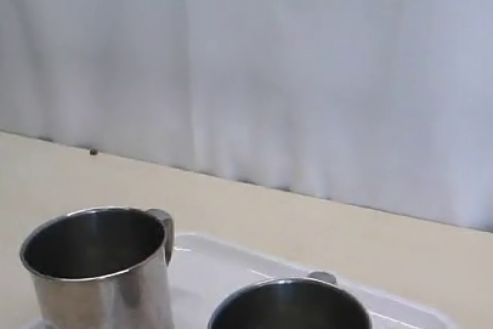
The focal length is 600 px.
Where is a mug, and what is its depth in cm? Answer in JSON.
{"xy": [97, 262], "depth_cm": 40.5}
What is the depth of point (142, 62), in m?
0.619
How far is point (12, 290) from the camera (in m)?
0.462
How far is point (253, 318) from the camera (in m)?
0.338
